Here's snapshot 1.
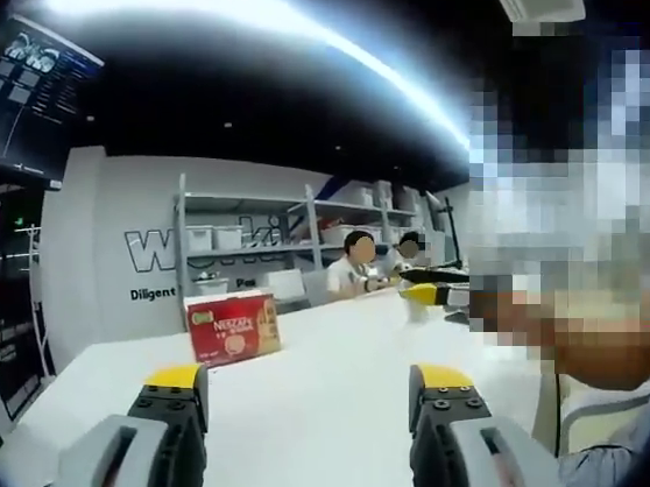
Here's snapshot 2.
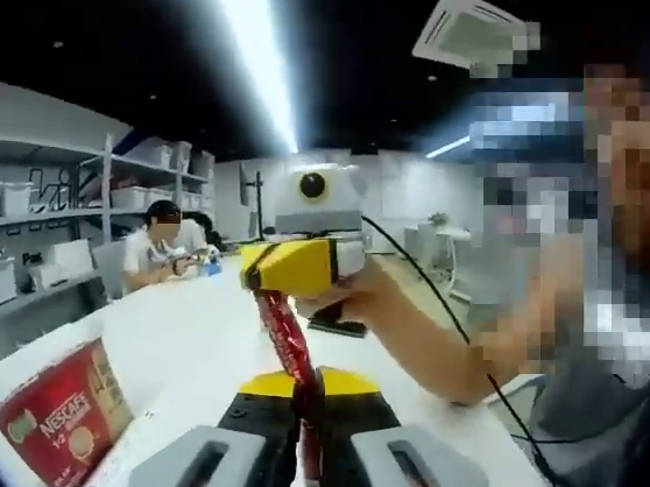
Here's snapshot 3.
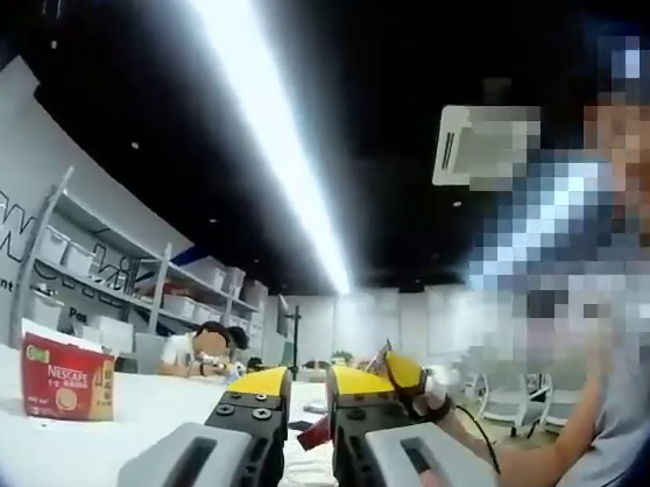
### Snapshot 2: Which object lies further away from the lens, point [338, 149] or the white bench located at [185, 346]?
point [338, 149]

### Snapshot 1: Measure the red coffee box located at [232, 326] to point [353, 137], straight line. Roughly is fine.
3.0 m

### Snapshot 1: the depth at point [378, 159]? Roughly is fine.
3.8 m

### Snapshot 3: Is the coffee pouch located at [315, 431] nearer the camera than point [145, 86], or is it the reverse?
the coffee pouch located at [315, 431]

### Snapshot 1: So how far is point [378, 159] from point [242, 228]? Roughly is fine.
2.4 m

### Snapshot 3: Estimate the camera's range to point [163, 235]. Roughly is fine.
3.0 m

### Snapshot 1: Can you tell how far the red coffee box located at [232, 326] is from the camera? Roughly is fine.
0.6 m

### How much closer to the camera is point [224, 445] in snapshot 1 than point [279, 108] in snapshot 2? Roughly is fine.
2.7 m

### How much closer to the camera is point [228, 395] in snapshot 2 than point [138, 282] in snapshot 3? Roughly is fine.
2.1 m

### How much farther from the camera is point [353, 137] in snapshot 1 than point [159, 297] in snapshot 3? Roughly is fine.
0.9 m

